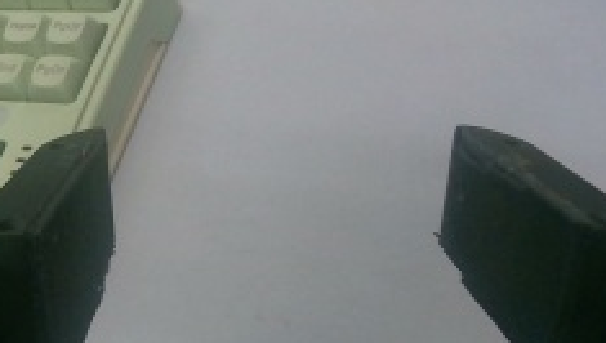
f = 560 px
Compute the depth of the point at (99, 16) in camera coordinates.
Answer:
Roughly 21.2 centimetres from the viewpoint.
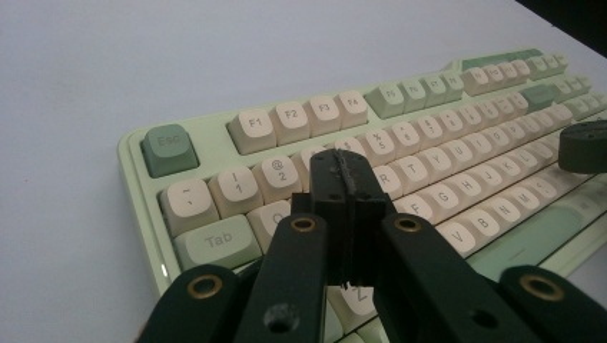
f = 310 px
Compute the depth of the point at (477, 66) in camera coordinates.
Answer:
Roughly 24.3 centimetres from the viewpoint.
